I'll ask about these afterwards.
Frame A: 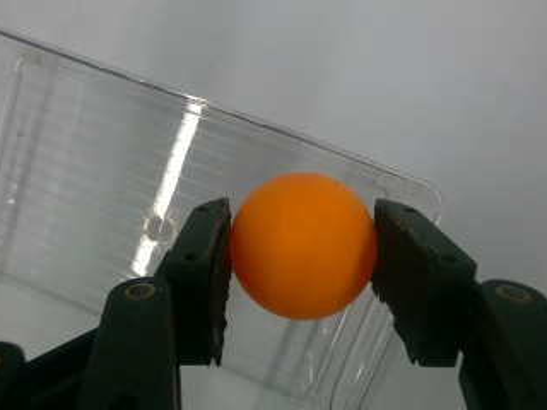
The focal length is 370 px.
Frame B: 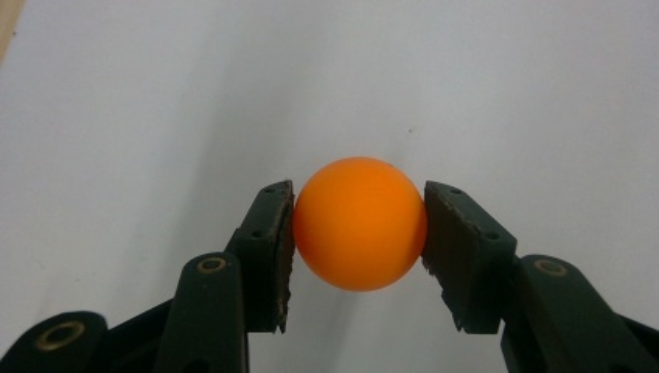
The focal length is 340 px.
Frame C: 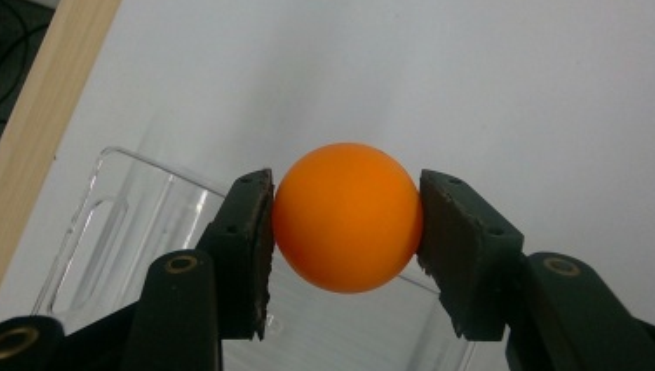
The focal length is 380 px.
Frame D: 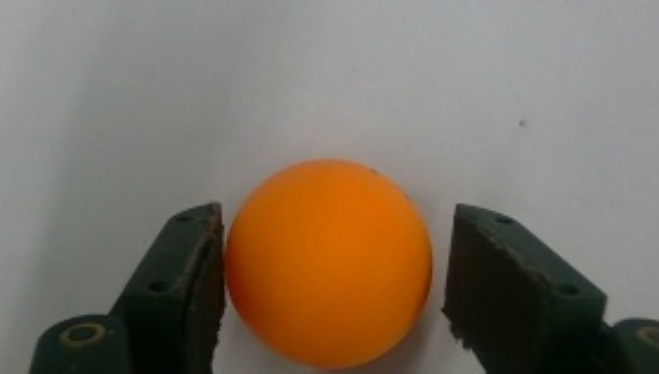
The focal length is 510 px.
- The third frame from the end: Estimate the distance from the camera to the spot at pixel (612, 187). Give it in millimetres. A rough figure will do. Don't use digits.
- One hundred fifty-six millimetres.
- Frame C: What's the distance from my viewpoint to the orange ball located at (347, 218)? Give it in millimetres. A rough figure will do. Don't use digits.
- Seventy-nine millimetres.
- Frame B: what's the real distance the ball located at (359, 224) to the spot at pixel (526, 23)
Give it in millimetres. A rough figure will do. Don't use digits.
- One hundred fifty-seven millimetres.
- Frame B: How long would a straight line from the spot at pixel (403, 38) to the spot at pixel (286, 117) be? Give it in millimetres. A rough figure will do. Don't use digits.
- Seventy-four millimetres.
